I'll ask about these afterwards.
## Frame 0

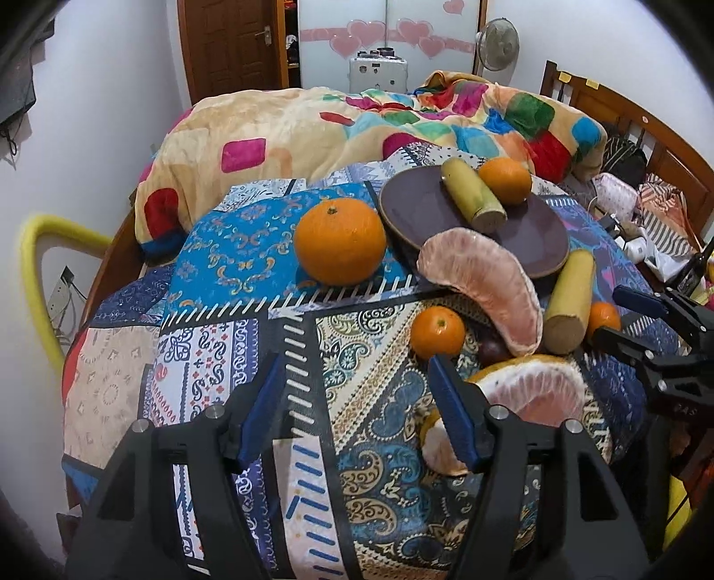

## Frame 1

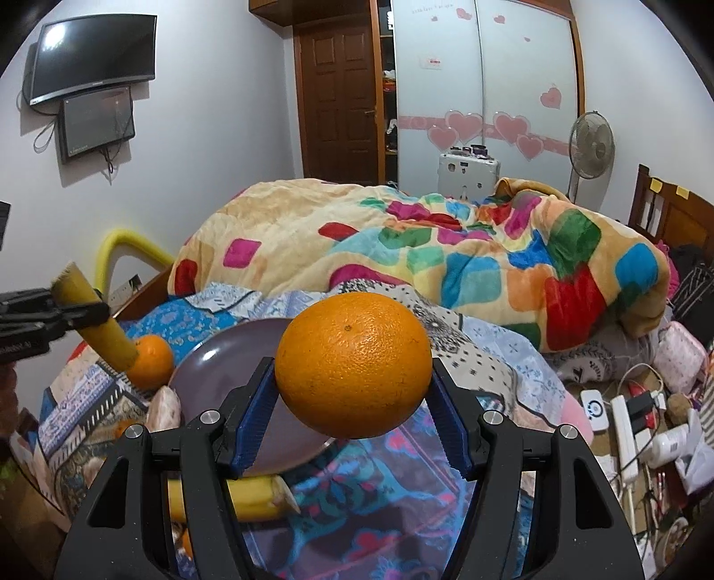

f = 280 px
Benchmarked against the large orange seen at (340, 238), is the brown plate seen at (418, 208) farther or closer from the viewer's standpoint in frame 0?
farther
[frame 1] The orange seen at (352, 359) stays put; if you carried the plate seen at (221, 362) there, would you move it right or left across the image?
right
